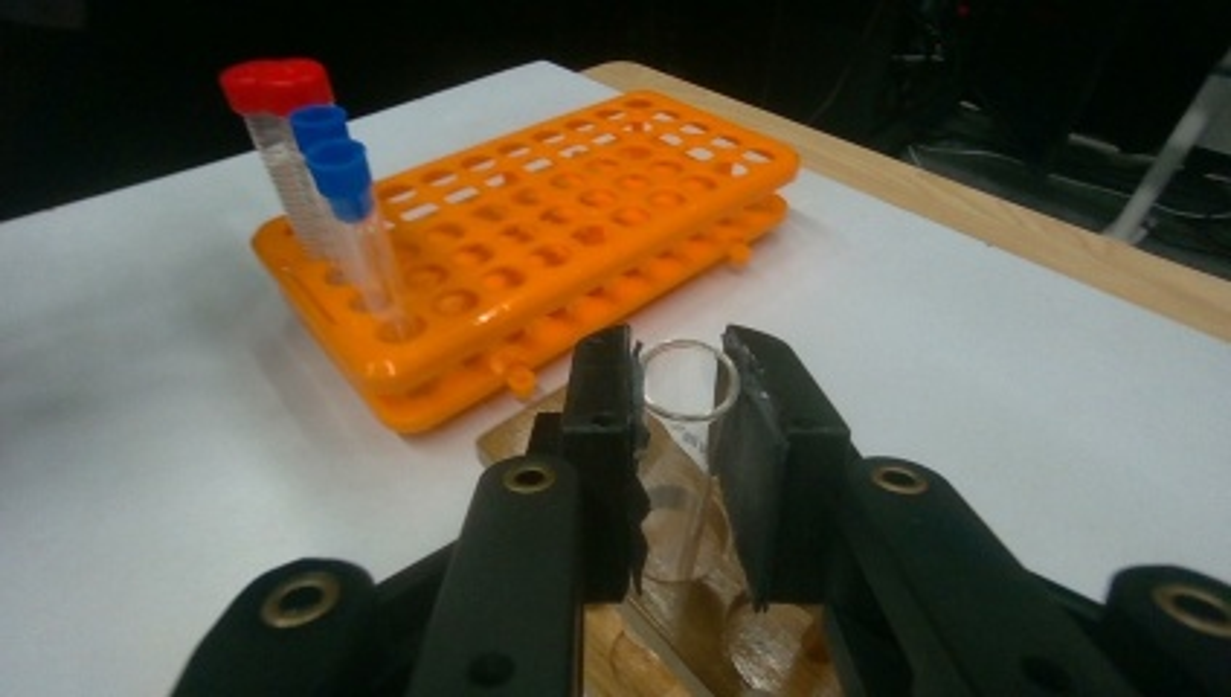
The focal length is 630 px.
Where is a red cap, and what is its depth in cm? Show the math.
Pixel: (268, 85)
Edges: (275, 63), (279, 115)
Size in pixels = √((279 - 275)² + (115 - 63)²) = 52 px
True size ≈ 1.7 cm
Depth = focal length · true size / size in pixels = 630 · 1.7 / 52 = 20.6 cm
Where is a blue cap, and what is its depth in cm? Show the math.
Pixel: (335, 155)
Edges: (331, 140), (352, 221)
Size in pixels = √((352 - 331)² + (221 - 140)²) = 84 px
True size ≈ 2.3 cm
Depth = focal length · true size / size in pixels = 630 · 2.3 / 84 = 17.2 cm
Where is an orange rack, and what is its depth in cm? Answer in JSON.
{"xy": [561, 222], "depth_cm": 29.1}
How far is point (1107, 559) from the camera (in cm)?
21.2
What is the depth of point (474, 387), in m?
0.243
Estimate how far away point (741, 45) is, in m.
1.460
